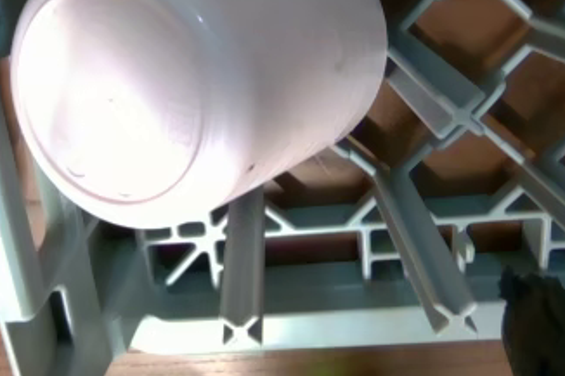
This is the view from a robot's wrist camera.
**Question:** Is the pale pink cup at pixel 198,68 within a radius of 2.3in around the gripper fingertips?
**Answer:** Yes.

